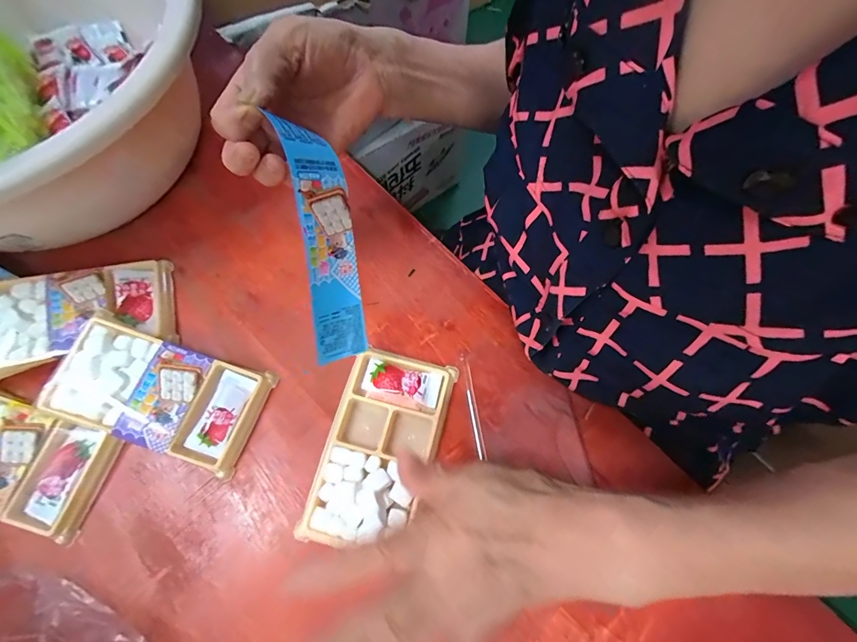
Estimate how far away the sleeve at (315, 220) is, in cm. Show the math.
Edge pixels: (299, 125), (351, 356)
True span ≈ 14.4 cm
Span in the image = √((351 - 299)² + (356 - 125)²) = 237 px
Focal length ≈ 380 px
Depth = focal length × true span / span in the image = 380 × 14.4 / 237 = 23.1 cm
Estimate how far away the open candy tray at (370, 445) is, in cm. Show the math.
Edge pixels: (410, 358), (344, 547)
True span ≈ 14.2 cm
Span in the image = √((410 - 344)² + (547 - 358)²) = 200 px
Depth = focal length × true span / span in the image = 380 × 14.2 / 200 = 27.0 cm
